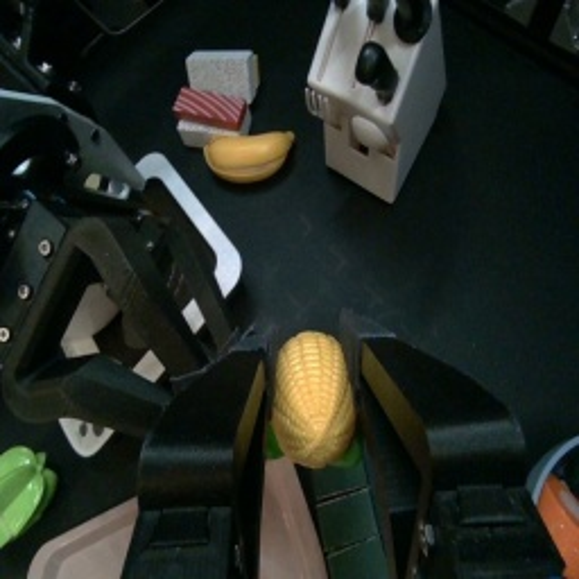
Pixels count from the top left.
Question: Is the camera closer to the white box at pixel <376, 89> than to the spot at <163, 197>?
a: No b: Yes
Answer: b

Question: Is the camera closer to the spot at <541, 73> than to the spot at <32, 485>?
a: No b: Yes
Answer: a

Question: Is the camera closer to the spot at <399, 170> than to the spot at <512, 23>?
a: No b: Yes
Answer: b

